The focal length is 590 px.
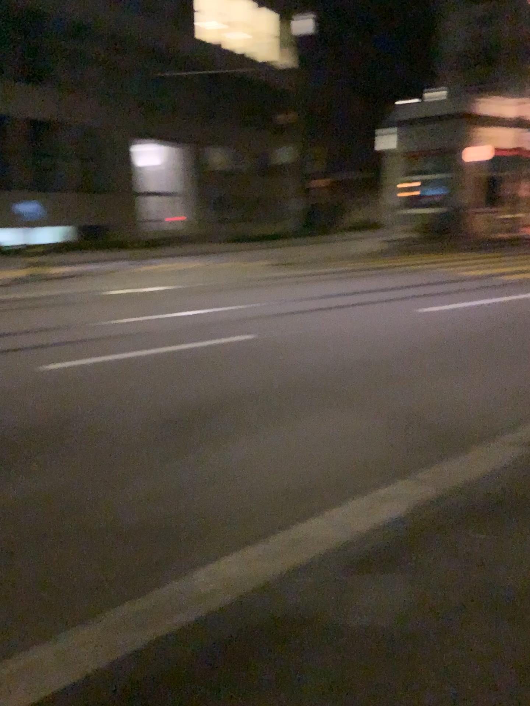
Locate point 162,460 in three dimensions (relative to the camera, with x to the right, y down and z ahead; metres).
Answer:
(-0.71, 0.81, 4.16)

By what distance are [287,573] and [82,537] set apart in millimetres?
1178

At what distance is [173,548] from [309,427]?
185 cm

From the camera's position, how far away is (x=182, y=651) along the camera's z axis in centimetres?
221

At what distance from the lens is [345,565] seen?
2.71 meters

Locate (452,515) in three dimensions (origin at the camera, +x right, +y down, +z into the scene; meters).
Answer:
(0.98, 0.89, 3.09)

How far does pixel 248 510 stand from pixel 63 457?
1.51 metres

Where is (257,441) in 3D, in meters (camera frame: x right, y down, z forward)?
(-0.05, 0.73, 4.48)

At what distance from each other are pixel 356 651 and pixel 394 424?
259cm

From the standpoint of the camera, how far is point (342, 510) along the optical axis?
326cm

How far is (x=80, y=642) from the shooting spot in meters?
2.30

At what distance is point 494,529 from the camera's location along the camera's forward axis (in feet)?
9.59

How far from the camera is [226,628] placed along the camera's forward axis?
2314 mm

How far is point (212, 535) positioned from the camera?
3180mm

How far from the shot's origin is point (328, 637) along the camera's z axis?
2248 millimetres

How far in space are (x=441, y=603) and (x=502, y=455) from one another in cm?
160

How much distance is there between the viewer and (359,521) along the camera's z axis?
3.10m
